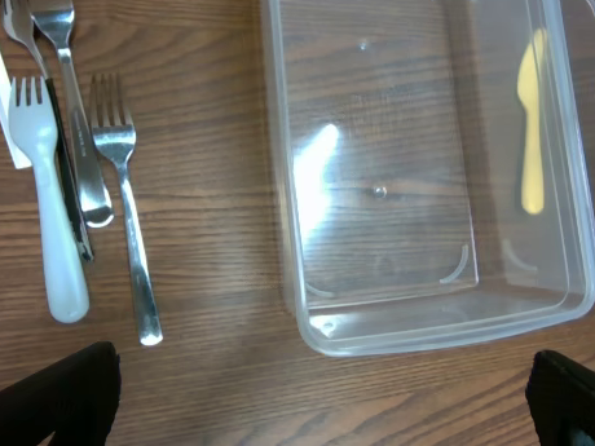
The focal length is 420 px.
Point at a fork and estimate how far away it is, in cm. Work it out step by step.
Pixel: (113, 133)
Edges: (101, 77), (160, 340)
Span in pixels = sqrt((160 - 101)^2 + (340 - 77)^2) = 270 px
Physical span ≈ 18.1 cm
Distance from the camera = focal length * physical span / span in pixels = 420 * 18.1 / 270 = 28.2 cm
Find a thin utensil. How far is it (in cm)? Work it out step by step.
Pixel: (32, 124)
Edges: (23, 79), (72, 322)
Span in pixels = sqrt((72 - 23)^2 + (322 - 79)^2) = 248 px
Physical span ≈ 15.8 cm
Distance from the camera = focal length * physical span / span in pixels = 420 * 15.8 / 248 = 26.8 cm
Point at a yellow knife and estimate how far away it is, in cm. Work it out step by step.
Pixel: (533, 194)
Edges: (529, 213), (532, 42)
Span in pixels = sqrt((532 - 529)^2 + (213 - 42)^2) = 171 px
Physical span ≈ 11.9 cm
Distance from the camera = focal length * physical span / span in pixels = 420 * 11.9 / 171 = 29.2 cm
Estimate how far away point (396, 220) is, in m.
0.329
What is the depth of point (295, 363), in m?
0.294
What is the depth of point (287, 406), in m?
0.289
